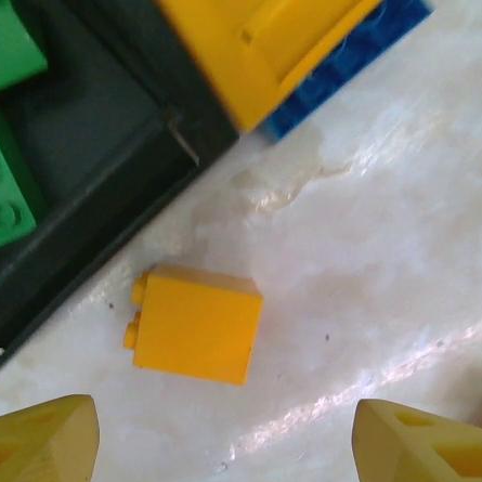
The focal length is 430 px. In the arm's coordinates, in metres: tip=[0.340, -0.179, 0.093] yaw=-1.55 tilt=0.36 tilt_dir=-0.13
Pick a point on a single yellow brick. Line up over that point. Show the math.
Single yellow brick: at (198, 323)
Where the gripper would land: (217, 353)
Gap right in the picture ≈ -0.007 m
Gap up in the picture ≈ 0.010 m
Picture right, in the arm's axes = (cos(yaw), sin(yaw)) = (cos(-1.55), sin(-1.55)) = (0.021, -1.000)
Picture up, in the arm's axes = (-sin(yaw), cos(yaw)) = (1.000, 0.021)
Move = gap right * picture right + gap up * picture up = -0.007 * (0.021, -1.000) + 0.010 * (1.000, 0.021) = (0.010, 0.007) m
Target = tip + move = (0.340, -0.179) + (0.010, 0.007) = (0.350, -0.172) m
Distance to move = sqrt(0.010^2 + 0.007^2) = 0.012 m
Lined up already (within 0.02 m)? 0.012 < 0.02, so yes
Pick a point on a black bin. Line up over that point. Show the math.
Black bin: at (90, 130)
Where the gripper would land: (217, 353)
Gap right in the picture ≈ -0.047 m
Gap up in the picture ≈ 0.077 m
Picture right, in the arm's axes = (cos(yaw), sin(yaw)) = (cos(-1.55), sin(-1.55)) = (0.021, -1.000)
Picture up, in the arm's axes = (-sin(yaw), cos(yaw)) = (1.000, 0.021)
Move = gap right * picture right + gap up * picture up = -0.047 * (0.021, -1.000) + 0.077 * (1.000, 0.021) = (0.076, 0.049) m
Target = tip + move = (0.340, -0.179) + (0.076, 0.049) = (0.416, -0.130) m
Distance to move = sqrt(0.076^2 + 0.049^2) = 0.090 m
Lined up already (within 0.02 m)? 0.090 >= 0.02, so no
